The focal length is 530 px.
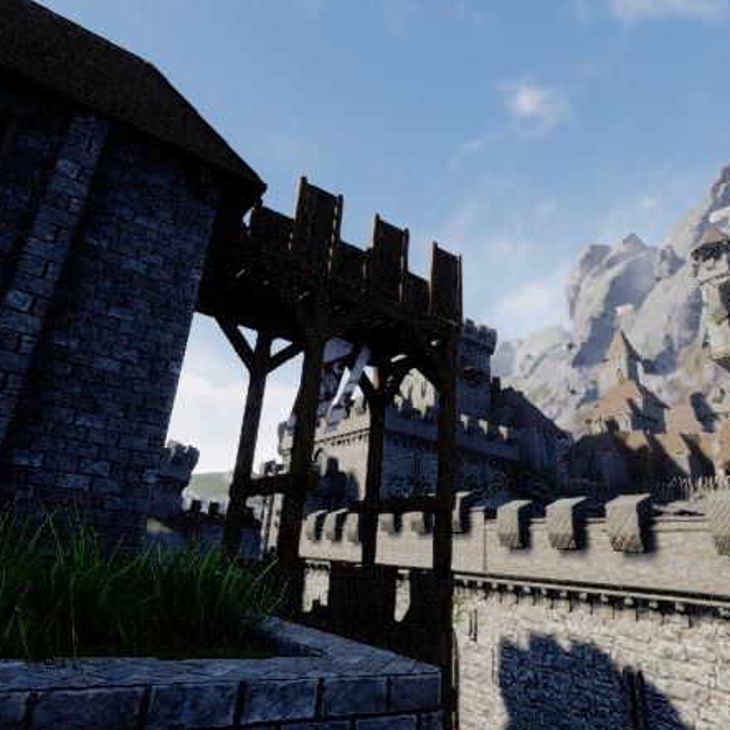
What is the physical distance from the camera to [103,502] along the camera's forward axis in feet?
21.4

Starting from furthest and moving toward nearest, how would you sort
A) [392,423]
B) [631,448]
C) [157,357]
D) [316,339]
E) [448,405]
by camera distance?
[631,448]
[392,423]
[448,405]
[316,339]
[157,357]

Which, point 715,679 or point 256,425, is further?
point 715,679

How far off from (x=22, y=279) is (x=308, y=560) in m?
39.9

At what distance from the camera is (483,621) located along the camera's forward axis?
90.9 ft

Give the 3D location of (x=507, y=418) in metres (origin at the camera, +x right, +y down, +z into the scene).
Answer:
(17.74, 6.56, 66.62)

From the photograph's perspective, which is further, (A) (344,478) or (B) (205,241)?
(A) (344,478)

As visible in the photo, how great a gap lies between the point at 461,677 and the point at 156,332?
27.5 meters

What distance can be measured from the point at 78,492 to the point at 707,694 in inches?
878

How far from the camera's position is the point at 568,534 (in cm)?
2383

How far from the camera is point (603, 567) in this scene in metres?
22.7

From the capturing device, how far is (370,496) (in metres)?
14.5

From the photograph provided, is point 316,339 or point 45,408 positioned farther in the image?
point 316,339

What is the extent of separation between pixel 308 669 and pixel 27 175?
271 inches

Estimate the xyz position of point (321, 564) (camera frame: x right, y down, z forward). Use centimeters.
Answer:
(-339, 1502, 4081)

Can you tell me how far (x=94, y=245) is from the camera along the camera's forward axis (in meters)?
7.17

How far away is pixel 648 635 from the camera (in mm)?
21169

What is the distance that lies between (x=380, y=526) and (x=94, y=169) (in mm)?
32058

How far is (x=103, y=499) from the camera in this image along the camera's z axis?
6.53m

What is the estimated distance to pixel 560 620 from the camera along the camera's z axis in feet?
79.6

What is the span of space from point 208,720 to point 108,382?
535 centimetres

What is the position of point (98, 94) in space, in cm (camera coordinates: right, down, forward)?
(-389, -394, 747)

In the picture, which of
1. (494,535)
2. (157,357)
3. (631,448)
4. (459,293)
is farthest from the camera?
(631,448)
